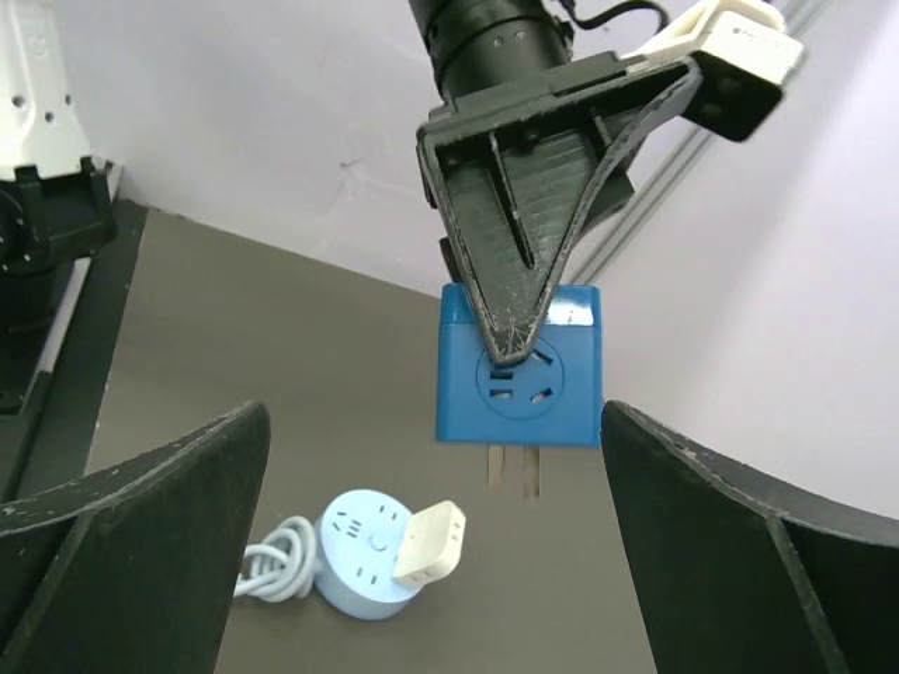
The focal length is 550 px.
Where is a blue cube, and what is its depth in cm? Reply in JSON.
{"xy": [544, 400], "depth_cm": 19.2}
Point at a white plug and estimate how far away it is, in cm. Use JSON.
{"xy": [429, 555], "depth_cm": 40.8}
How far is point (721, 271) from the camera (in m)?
0.783
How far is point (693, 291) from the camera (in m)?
0.816
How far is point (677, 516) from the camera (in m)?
0.103
